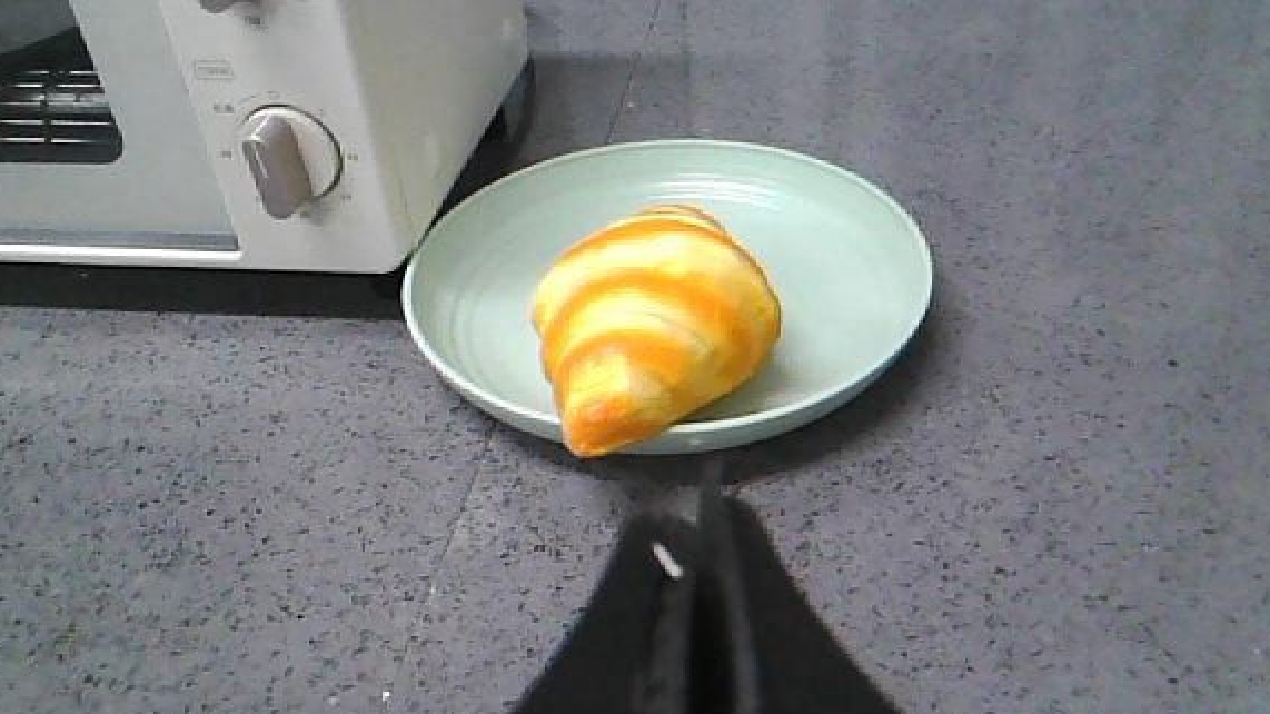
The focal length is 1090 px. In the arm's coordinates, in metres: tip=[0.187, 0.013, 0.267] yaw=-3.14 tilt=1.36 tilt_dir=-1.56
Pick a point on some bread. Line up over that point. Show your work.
Bread: pixel (650, 328)
Spot straight below the gripper: below the image
Offset right in the image ≈ -0.017 m
Offset up in the image ≈ 0.187 m
Image right, in the arm's axes = (cos(yaw), sin(yaw)) = (cos(-3.14), sin(-3.14)) = (-1.000, -0.002)
Image up, in the arm's axes = (-sin(yaw), cos(yaw)) = (0.002, -1.000)
Move = offset right × image right + offset up × image up = -0.017 × (-1.000, -0.002) + 0.187 × (0.002, -1.000) = (0.017, -0.187) m
Target = tip + move = (0.187, 0.013) + (0.017, -0.187) = (0.204, -0.174) m
Length of the move = √(0.017² + (-0.187)²) = 0.188 m
Lined up already (within 0.02 m)? 0.188 ≥ 0.02, so no
